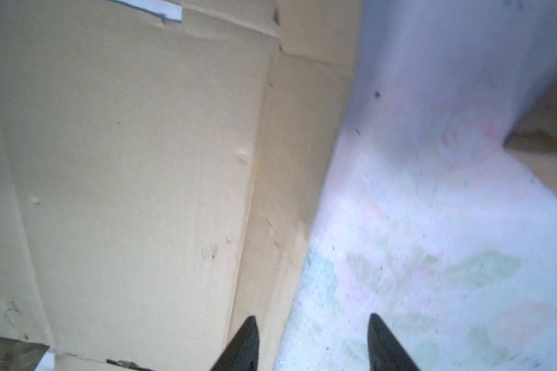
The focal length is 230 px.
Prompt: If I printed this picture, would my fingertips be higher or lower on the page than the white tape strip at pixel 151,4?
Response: lower

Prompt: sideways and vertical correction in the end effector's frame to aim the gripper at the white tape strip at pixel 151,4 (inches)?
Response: 3 to the left, 5 up

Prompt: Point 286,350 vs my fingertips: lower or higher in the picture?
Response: lower

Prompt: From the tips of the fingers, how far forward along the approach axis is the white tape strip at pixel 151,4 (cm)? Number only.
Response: 8

